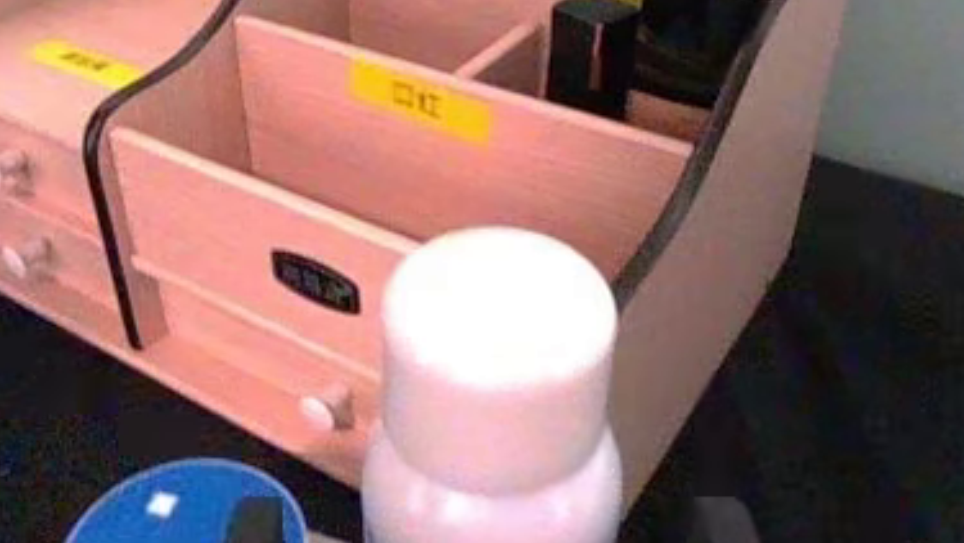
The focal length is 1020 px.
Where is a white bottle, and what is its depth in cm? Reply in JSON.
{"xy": [489, 479], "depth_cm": 14.5}
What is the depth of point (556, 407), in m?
0.138
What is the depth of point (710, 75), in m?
0.265
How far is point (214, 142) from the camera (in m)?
0.337
